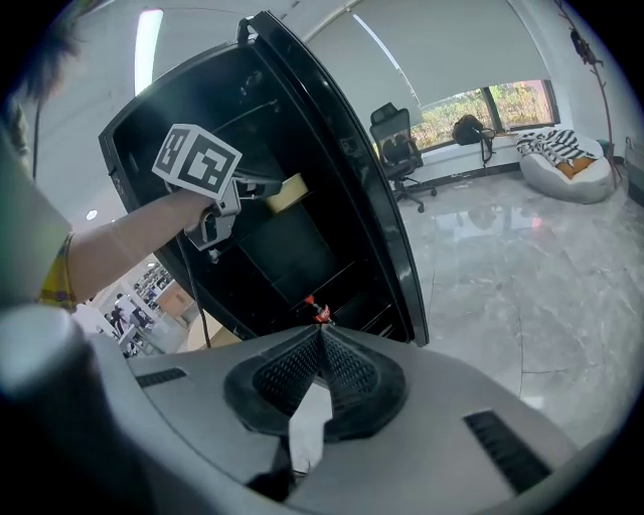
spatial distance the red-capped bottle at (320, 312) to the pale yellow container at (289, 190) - 14.3 inches
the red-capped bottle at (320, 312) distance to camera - 18.2 inches
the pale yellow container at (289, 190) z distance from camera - 12.2 inches
